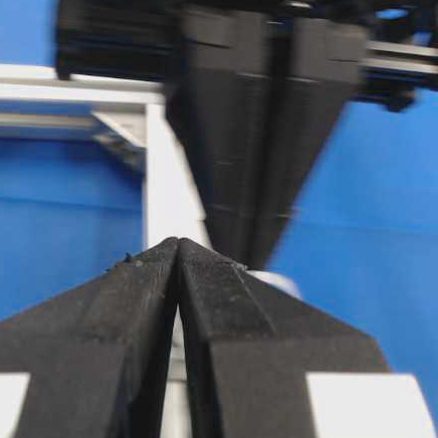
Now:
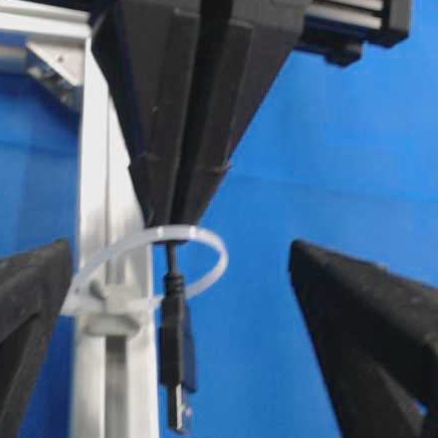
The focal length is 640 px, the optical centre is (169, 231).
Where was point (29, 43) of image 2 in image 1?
[95, 112]
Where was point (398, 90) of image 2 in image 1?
out of view
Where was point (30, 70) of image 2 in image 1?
[96, 137]
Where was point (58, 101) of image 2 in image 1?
[123, 164]
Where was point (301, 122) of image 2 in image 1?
[358, 168]
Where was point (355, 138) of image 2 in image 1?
[413, 180]
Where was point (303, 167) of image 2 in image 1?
[364, 211]
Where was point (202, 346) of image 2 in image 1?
hidden
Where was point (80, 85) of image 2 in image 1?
[145, 148]
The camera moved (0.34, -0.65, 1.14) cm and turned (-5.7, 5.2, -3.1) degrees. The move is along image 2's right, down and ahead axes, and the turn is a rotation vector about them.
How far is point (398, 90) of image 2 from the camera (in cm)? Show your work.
Same point in image 1: out of view, so can't triangulate
Depth ≈ 40.2 cm
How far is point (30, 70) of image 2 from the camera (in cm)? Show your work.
Same point in image 1: (96, 137)
Lens distortion: small
With the camera's turn undone = (96, 137) rotated by (5.7, -5.2, 3.1) degrees = (41, 63)
Shift in x = 41 - 30 = 11 px
Pixels from centre = 41 - 169 = -128 px
Depth = (focal length * move right - pixels from centre * move ahead) / shift = (640 * 0.34 - (-128) * 1.14) / 11 = (217.6 - (-145.92)) / 11 = 363.52 / 11 = 33.0 cm
